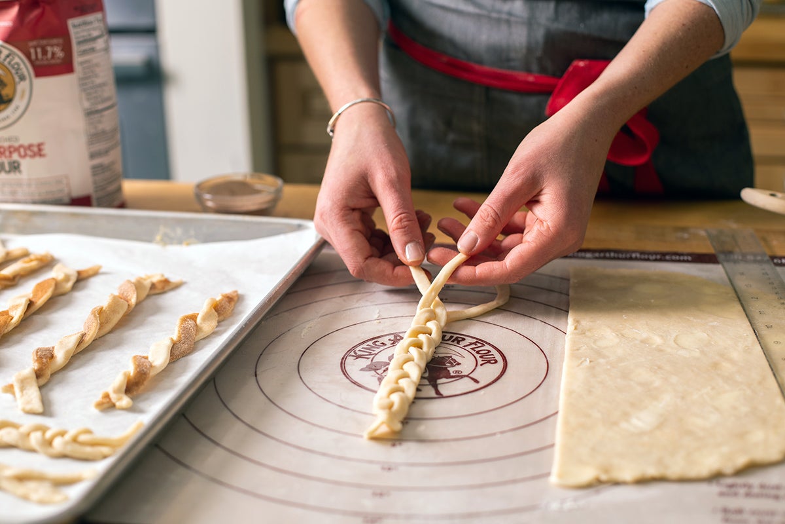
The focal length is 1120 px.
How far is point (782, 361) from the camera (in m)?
0.857
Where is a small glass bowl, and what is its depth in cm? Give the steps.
Location: (239, 193)
Edge pixels: (195, 195), (282, 191)
Size in pixels = √((282 - 195)² + (195 - 191)²) = 87 px
Real size ≈ 9.0 cm
Depth = focal length · real size / size in pixels = 1120 · 9.0 / 87 = 115.9 cm
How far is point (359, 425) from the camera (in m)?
0.802
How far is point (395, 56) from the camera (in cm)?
123.1
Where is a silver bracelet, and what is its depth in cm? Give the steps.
Location: (352, 103)
Edge pixels: (327, 122), (389, 106)
Size in pixels = √((389 - 327)² + (122 - 106)²) = 64 px
Real size ≈ 6.0 cm
Depth = focal length · real size / size in pixels = 1120 · 6.0 / 64 = 105.0 cm
